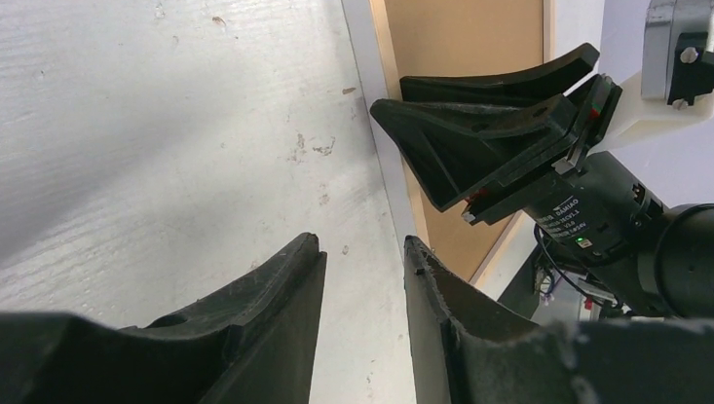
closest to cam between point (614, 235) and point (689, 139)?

Point (614, 235).

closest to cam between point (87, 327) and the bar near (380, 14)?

Point (87, 327).

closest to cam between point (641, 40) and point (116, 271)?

Point (116, 271).

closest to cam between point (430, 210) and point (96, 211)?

Point (96, 211).

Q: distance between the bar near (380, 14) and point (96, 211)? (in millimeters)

Roughly 184mm in a straight line.

